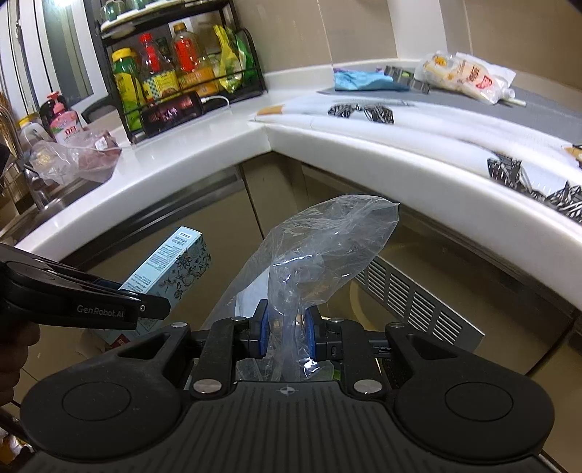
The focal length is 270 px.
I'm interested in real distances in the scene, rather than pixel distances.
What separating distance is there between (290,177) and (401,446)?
399 millimetres

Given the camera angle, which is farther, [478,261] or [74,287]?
[478,261]

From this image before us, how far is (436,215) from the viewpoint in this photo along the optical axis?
6.74 inches

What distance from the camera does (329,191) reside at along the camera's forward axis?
13.04 inches

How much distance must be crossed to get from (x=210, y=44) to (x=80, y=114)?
1.706 ft

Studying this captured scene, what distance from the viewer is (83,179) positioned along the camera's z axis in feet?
1.868

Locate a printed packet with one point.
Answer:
(469, 74)

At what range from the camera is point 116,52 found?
47.5 centimetres

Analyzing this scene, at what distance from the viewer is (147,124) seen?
0.586m

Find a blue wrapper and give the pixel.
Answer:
(358, 80)

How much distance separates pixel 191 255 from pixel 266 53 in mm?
676

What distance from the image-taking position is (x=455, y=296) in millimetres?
212

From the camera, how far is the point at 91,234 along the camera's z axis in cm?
28.5

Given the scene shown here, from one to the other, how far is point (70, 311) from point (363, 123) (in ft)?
0.867

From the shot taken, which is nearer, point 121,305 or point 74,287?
point 74,287

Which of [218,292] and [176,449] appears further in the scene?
[218,292]

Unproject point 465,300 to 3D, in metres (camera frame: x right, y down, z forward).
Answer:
(0.159, 0.051, 0.203)

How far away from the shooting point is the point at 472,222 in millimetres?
145

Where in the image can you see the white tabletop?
(189, 145)

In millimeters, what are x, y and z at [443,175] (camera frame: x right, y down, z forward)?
(101, -44, 152)

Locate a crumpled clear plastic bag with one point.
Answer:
(327, 247)
